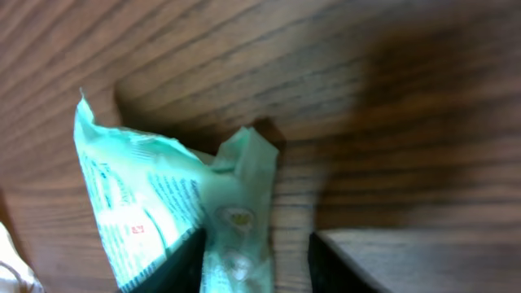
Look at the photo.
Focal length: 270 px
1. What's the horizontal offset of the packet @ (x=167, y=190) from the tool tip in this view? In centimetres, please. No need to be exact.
3 cm left
